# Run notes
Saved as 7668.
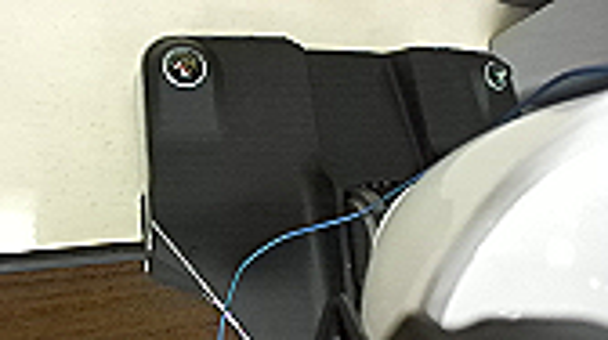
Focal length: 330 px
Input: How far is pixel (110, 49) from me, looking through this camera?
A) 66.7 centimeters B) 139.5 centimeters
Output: A) 66.7 centimeters
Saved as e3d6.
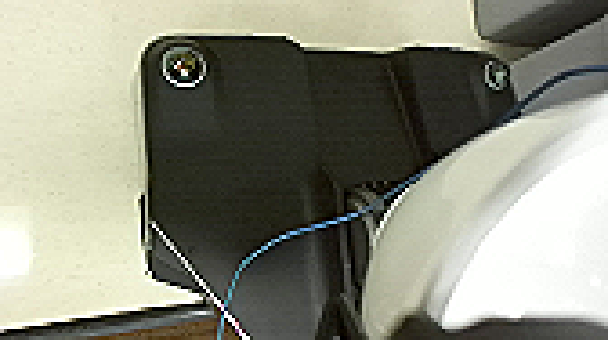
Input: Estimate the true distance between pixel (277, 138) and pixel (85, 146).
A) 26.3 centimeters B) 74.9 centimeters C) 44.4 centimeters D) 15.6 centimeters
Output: C) 44.4 centimeters
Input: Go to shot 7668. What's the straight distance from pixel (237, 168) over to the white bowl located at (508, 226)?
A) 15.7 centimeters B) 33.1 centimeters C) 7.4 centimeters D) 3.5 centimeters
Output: B) 33.1 centimeters
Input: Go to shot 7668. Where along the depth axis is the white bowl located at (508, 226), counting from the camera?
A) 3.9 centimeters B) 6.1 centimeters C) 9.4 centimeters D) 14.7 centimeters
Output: D) 14.7 centimeters
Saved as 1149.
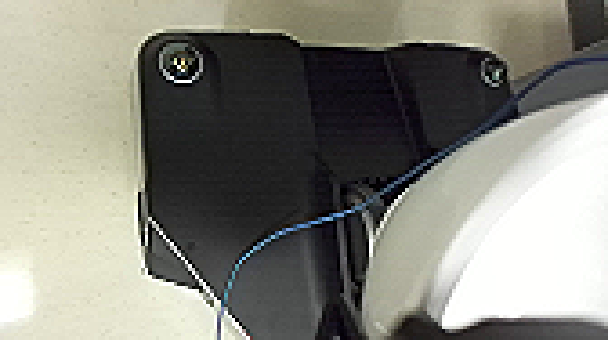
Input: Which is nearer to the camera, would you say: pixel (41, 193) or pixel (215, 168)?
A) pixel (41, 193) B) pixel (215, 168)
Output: B) pixel (215, 168)
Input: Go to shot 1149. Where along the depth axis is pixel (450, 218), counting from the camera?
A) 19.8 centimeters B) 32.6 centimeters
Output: A) 19.8 centimeters
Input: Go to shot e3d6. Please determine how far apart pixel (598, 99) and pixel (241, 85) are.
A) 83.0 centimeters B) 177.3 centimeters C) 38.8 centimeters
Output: C) 38.8 centimeters
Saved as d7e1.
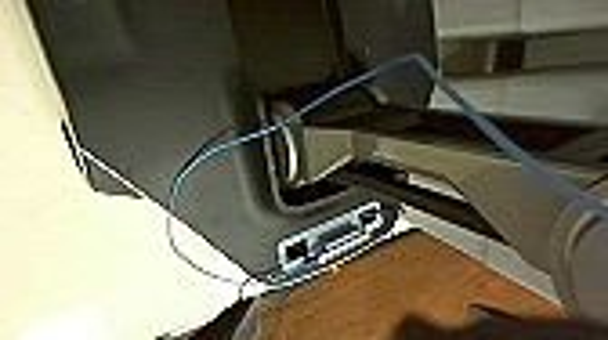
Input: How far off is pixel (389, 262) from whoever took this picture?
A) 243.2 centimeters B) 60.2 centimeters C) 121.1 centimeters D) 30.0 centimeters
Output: C) 121.1 centimeters
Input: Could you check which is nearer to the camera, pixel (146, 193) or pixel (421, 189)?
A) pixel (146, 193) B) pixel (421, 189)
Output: B) pixel (421, 189)
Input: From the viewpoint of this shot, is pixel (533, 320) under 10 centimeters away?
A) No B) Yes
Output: B) Yes
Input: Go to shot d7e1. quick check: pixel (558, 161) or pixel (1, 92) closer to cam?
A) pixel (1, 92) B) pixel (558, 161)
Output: B) pixel (558, 161)
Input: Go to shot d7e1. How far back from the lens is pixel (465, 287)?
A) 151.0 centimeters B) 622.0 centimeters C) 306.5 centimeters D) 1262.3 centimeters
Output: A) 151.0 centimeters
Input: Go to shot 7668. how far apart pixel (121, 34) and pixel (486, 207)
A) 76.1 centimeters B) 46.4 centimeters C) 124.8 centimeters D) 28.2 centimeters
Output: A) 76.1 centimeters
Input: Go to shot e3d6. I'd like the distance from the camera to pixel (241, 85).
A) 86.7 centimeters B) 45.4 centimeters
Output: B) 45.4 centimeters
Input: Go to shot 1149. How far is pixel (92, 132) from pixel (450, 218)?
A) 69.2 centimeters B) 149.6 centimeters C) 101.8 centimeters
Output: A) 69.2 centimeters
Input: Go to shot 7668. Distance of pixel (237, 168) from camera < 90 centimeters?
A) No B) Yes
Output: B) Yes
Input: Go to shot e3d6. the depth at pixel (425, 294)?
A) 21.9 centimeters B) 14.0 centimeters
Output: B) 14.0 centimeters
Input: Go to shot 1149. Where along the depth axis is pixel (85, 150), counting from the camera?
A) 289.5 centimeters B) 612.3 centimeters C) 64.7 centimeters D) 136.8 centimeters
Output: C) 64.7 centimeters
